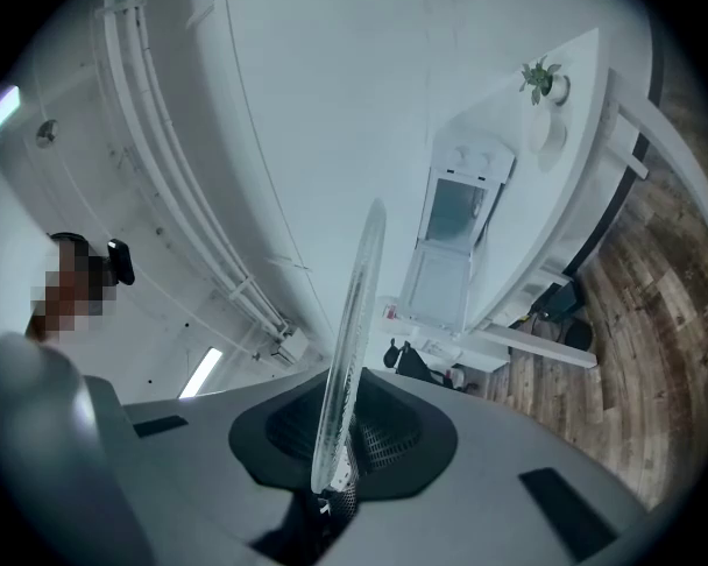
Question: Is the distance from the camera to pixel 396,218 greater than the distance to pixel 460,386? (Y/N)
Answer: N

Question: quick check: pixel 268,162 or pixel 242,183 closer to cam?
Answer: pixel 268,162

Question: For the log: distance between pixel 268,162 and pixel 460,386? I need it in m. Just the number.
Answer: 3.0

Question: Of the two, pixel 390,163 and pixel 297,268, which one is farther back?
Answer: pixel 297,268

